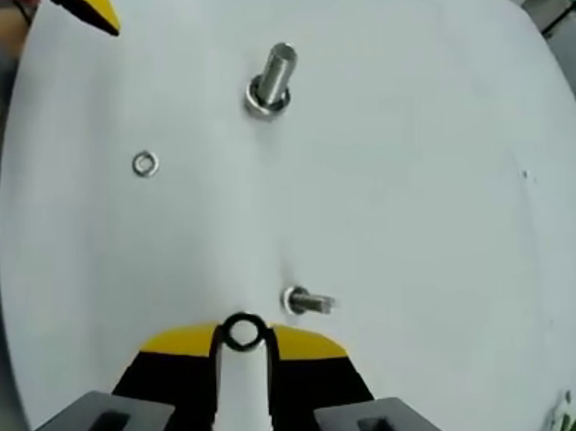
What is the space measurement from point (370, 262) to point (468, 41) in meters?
0.41

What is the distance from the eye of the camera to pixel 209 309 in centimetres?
20.0

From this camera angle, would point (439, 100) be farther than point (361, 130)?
Yes

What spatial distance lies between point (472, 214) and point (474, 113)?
13.8 centimetres

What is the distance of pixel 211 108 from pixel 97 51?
0.414 ft

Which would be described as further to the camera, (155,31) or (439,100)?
(439,100)

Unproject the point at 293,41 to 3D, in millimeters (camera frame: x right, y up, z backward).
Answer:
(11, 168, -269)

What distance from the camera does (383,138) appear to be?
10.69 inches

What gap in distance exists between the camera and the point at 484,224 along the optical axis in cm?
29.3

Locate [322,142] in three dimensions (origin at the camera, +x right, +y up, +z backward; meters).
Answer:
(0.029, 0.060, -0.251)

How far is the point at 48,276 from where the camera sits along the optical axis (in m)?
0.17

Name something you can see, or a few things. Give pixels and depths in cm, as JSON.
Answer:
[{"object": "small washer", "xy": [244, 333], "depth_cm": 20.2}]

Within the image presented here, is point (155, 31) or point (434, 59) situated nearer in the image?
point (155, 31)

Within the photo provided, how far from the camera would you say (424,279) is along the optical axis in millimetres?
254

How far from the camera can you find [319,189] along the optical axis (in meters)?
0.24

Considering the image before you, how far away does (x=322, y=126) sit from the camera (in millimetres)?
255

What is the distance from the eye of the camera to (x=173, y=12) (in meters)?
0.24

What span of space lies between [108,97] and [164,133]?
61 mm
